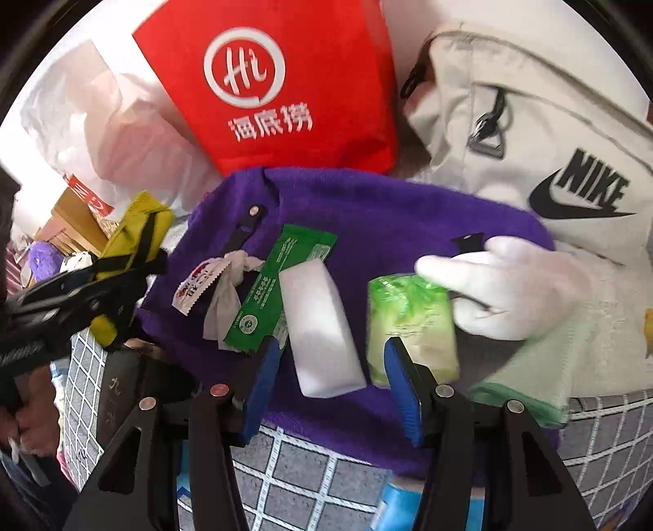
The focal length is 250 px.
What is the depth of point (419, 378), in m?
0.085
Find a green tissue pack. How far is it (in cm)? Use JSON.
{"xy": [411, 309], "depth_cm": 15.6}
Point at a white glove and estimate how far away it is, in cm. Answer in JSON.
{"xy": [527, 288], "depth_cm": 11.3}
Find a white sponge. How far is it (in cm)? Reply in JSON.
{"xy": [327, 366], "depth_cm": 12.6}
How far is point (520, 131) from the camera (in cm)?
13.1
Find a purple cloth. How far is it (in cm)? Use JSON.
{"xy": [386, 221], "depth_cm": 22.3}
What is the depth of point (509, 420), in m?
0.055
